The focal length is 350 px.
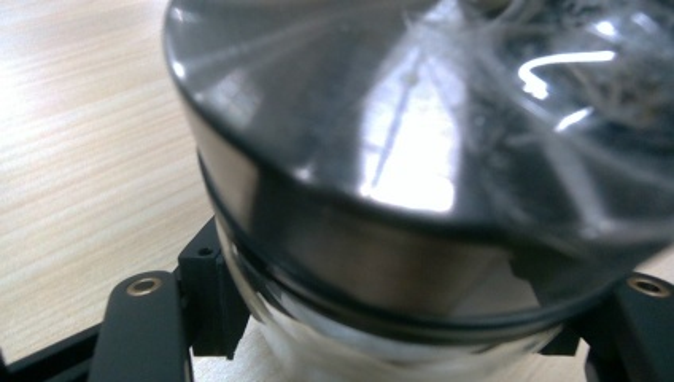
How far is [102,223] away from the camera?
0.134 meters

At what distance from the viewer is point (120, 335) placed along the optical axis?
0.055 metres

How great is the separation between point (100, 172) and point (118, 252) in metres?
0.042

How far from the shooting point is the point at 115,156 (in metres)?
0.153

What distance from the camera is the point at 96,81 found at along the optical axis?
18.2cm

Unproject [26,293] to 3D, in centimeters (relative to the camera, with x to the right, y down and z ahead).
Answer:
(-10.4, 3.4, 11.5)

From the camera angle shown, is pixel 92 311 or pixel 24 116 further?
pixel 24 116

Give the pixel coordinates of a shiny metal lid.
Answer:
(412,159)

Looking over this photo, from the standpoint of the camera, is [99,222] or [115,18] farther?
[115,18]

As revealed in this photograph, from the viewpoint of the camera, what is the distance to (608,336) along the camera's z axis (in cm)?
6.5

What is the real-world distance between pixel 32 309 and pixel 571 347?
15.6 centimetres

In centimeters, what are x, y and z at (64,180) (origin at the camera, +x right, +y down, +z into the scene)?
(-11.4, -0.4, 14.3)

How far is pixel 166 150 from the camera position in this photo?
15.7cm

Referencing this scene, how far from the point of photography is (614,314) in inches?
2.49

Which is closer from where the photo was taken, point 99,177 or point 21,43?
point 99,177

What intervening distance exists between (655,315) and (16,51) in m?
0.294

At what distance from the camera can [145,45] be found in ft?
0.676
